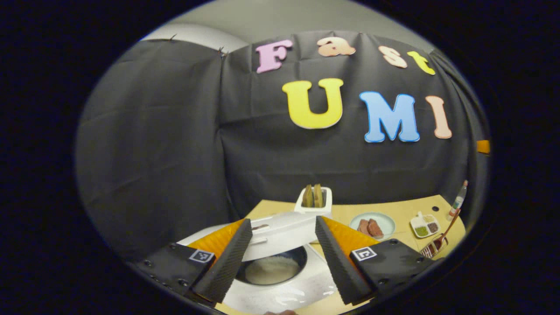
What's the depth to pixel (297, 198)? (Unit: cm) 89.6
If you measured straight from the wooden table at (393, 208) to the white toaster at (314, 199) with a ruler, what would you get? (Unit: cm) 54.2
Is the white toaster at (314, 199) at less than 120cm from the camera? Yes
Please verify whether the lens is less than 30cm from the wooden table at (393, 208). No
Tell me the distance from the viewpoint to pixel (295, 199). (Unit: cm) 90.3
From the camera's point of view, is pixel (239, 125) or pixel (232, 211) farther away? pixel (232, 211)
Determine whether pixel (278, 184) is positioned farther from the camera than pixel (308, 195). Yes
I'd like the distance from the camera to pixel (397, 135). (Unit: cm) 56.9
